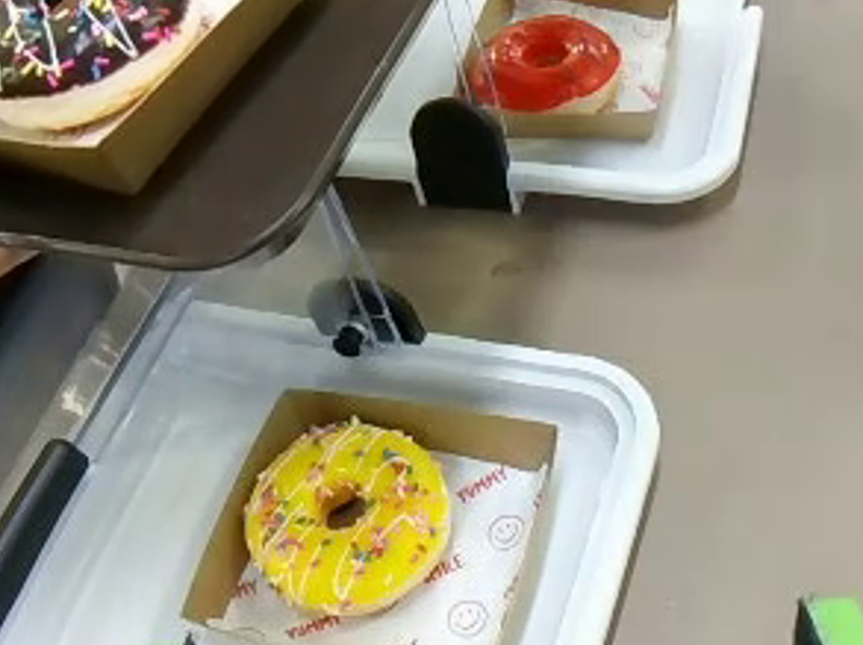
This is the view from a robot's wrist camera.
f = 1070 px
Query: Tap the nut donut seen at [80, 25] on its left side, camera view. Does the nut donut seen at [80, 25] end up farther or closer, relative to the yellow donut seen at [349, 510]?
A) farther
B) closer
Result: B)
Query: Compared with the nut donut seen at [80, 25], which side edge of the frame is the yellow donut seen at [349, 510] closer to, right or left?
A) left
B) right
Result: B)
Query: Suppose the nut donut seen at [80, 25] and the yellow donut seen at [349, 510] were shifted, keeping their distances from the camera, so it looked straight through both. Which would be at the back, the yellow donut seen at [349, 510] or the nut donut seen at [80, 25]?
A) the nut donut
B) the yellow donut
Result: B)
